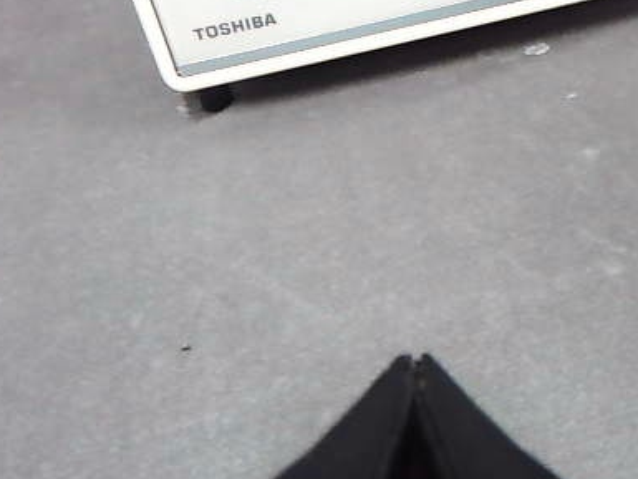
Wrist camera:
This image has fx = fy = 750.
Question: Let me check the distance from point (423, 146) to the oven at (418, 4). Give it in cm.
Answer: 8.3 centimeters

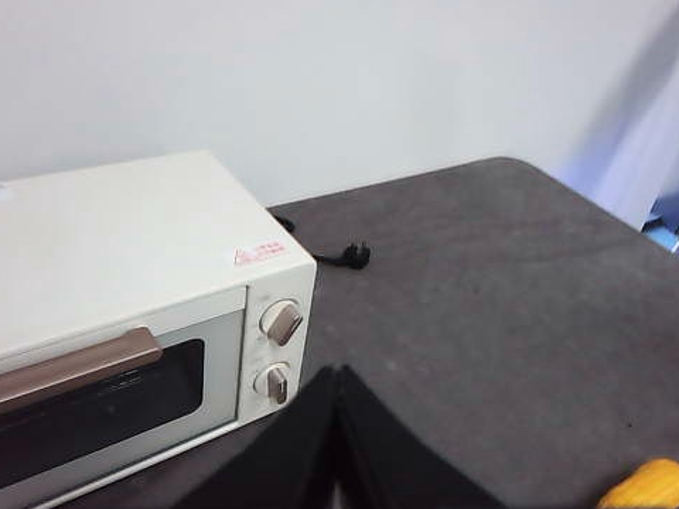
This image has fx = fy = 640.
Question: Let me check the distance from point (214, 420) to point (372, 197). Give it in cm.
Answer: 54.1 centimeters

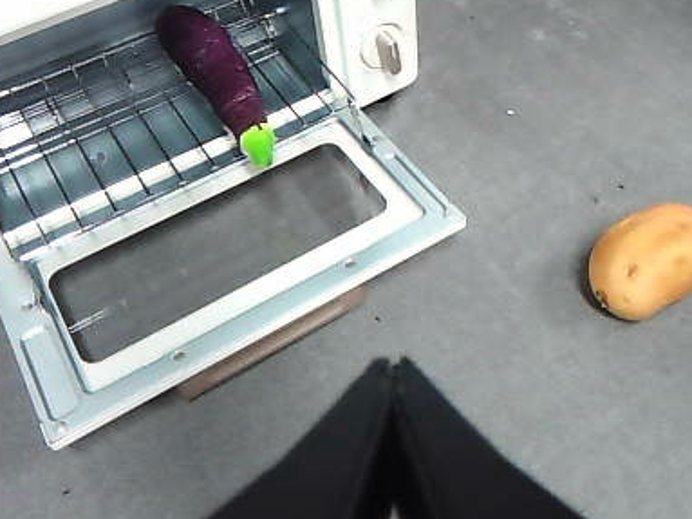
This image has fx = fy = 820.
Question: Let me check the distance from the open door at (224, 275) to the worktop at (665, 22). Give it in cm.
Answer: 45.3 centimeters

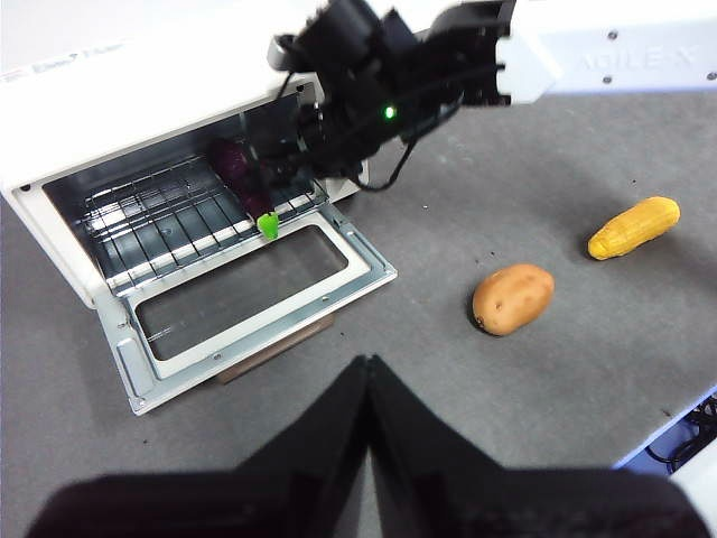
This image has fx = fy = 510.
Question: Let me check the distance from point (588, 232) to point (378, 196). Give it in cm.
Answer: 27.5 centimeters

